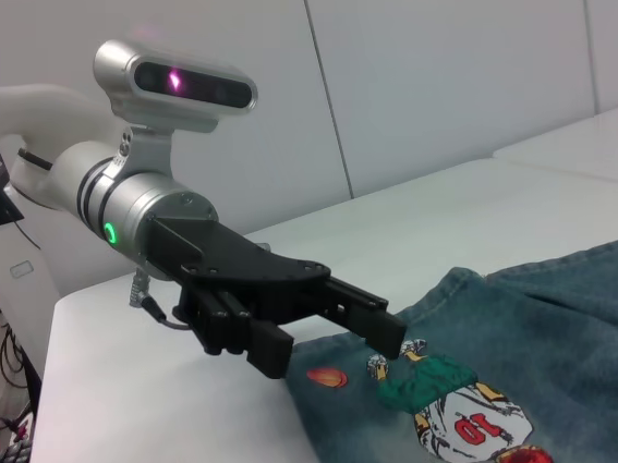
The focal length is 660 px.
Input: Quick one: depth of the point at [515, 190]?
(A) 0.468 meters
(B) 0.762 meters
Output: (B) 0.762 meters
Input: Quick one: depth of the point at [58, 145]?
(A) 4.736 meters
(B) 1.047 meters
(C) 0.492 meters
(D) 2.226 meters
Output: (C) 0.492 meters
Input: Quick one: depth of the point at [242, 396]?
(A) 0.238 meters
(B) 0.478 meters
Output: (B) 0.478 meters
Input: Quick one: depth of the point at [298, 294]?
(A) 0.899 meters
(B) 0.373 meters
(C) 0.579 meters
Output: (B) 0.373 meters
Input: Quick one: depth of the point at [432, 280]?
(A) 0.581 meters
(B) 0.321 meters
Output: (A) 0.581 meters
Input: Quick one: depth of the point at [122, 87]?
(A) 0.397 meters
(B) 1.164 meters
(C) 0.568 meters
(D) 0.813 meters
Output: (A) 0.397 meters
